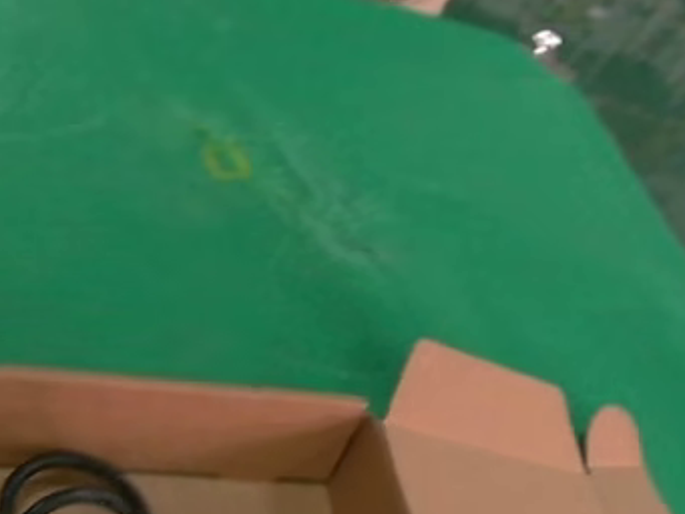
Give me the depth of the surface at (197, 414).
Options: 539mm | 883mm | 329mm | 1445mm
329mm

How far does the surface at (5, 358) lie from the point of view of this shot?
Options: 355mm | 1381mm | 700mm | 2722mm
355mm

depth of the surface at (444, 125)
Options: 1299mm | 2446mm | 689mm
689mm

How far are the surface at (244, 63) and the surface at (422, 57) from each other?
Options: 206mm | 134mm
206mm

